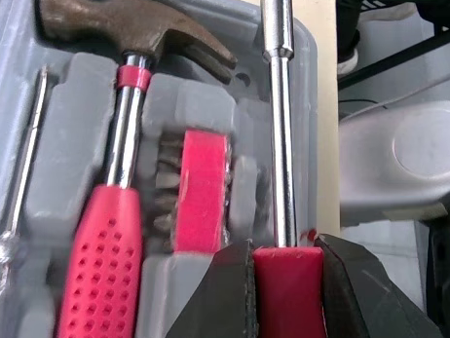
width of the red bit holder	0.016 m
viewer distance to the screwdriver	0.098 m
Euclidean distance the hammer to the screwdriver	0.063 m
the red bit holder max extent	0.043 m
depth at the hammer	0.113 m
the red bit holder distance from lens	0.129 m
